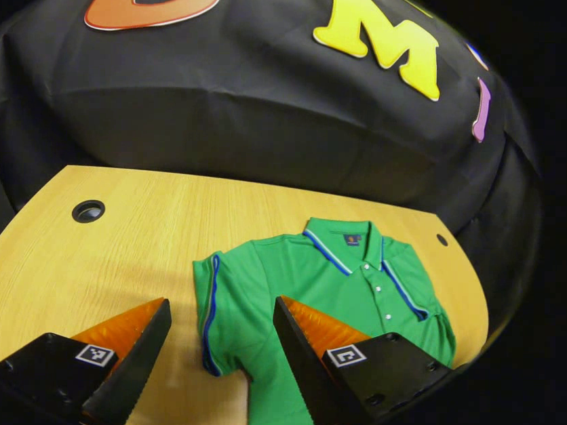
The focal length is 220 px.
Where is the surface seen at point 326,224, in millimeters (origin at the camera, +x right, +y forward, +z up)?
(71, 351, -22)

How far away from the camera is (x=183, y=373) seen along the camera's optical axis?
0.118 meters

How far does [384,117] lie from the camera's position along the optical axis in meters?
0.367

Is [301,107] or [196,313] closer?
[196,313]

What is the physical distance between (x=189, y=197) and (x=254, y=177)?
14.3 centimetres

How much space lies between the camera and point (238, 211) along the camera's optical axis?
319 mm

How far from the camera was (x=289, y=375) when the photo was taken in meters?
0.146

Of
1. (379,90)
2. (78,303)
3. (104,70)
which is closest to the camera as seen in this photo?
(78,303)

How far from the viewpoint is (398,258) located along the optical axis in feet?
1.125

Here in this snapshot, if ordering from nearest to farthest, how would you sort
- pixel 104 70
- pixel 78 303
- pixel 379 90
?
1. pixel 78 303
2. pixel 104 70
3. pixel 379 90

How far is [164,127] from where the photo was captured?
0.946 feet

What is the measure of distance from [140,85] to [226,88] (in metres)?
0.138

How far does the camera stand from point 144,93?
0.774 feet

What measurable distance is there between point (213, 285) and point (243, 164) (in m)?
0.260

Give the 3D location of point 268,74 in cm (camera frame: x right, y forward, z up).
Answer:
(-0.8, 27.6, 24.3)

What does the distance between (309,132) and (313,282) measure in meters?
0.280

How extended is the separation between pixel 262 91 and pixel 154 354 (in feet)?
1.237

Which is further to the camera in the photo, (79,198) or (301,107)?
(301,107)

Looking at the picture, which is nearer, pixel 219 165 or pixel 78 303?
pixel 78 303

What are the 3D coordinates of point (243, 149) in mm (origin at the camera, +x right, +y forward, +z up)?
(-66, 359, 125)

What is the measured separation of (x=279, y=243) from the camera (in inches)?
11.43

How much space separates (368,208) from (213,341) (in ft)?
1.418

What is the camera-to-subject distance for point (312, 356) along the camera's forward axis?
0.076m
